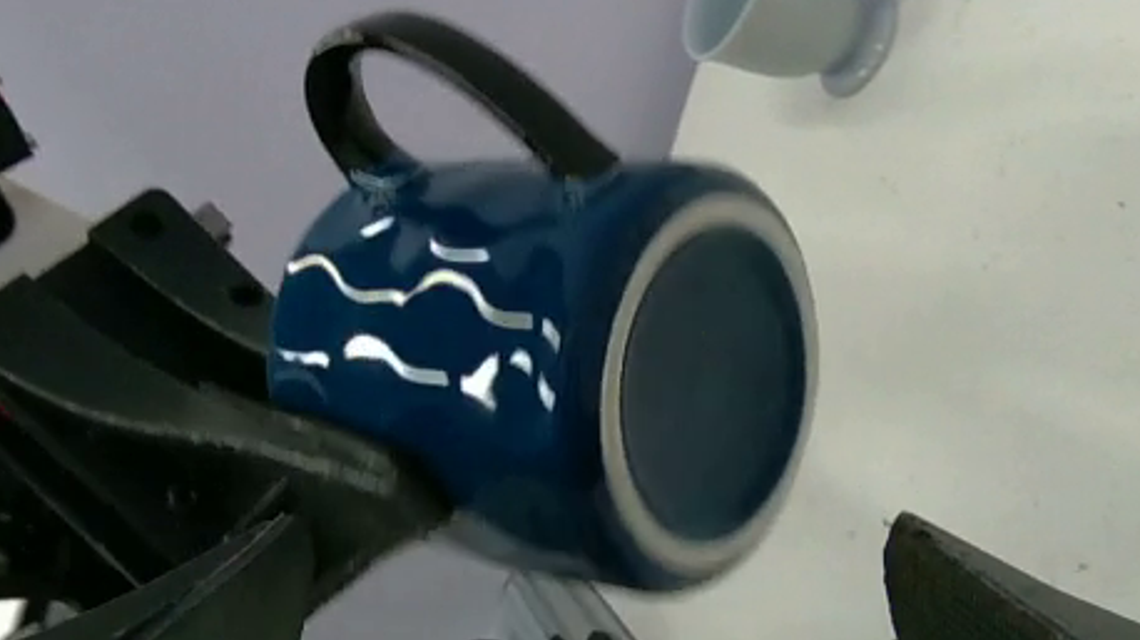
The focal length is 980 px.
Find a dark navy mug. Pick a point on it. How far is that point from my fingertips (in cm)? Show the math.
Where the fingertips would meet: pixel (593, 504), depth ≈ 14.9 cm
Dark navy mug: pixel (573, 327), depth ≈ 14.8 cm
Forward = object depth - fingertip depth = 14.8 - 14.9 = -0.1 cm
Right of the fingertips ≈ -0.3 cm
Down from the fingertips ≈ -2.7 cm
Total distance = √(forward² + right² + down²) = √((-0.1)² + (-0.3)² + (-2.7)²) = 2.7 cm
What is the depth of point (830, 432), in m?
0.52
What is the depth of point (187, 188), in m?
0.70
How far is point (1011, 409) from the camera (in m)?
0.41
